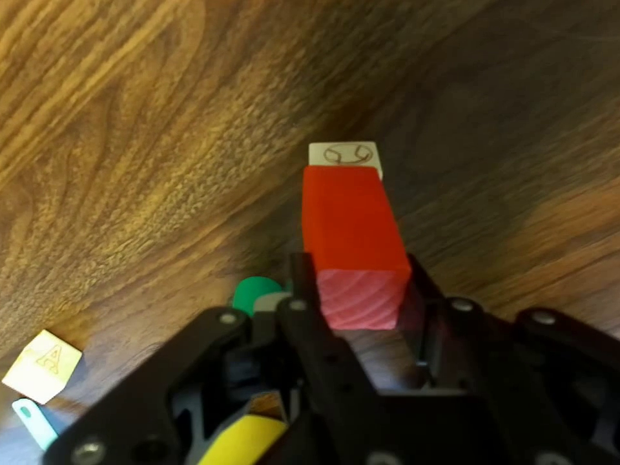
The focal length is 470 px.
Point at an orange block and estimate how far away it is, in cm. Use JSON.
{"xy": [354, 244], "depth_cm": 15.4}
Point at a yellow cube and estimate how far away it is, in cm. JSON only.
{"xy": [38, 375], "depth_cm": 29.8}
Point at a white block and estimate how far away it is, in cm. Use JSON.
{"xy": [330, 154], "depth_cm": 21.0}
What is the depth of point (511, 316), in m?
0.273
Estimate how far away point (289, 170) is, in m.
0.230
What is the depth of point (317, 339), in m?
0.105
